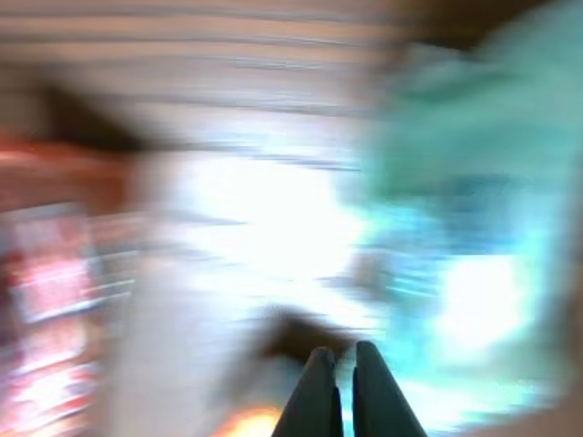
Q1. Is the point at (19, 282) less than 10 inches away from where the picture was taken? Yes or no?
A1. Yes

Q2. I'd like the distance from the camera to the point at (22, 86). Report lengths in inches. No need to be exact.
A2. 6 inches

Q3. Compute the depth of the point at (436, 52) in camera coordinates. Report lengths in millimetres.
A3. 122 millimetres

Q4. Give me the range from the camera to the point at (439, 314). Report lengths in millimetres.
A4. 159 millimetres

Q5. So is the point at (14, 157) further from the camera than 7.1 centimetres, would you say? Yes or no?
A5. Yes

